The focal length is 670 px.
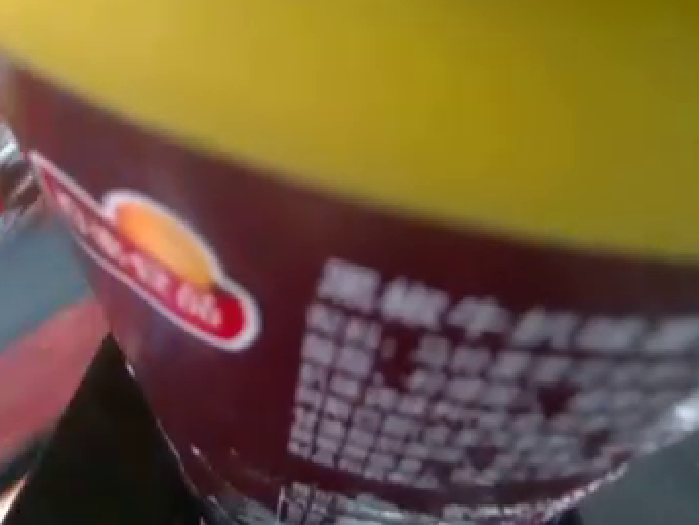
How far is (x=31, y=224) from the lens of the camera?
12.59 inches

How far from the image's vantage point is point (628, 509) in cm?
7.6

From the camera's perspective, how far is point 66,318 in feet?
1.008

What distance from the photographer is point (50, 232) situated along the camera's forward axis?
32.2cm

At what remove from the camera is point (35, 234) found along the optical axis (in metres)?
0.317

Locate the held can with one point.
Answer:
(449, 345)

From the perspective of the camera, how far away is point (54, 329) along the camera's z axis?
0.304m
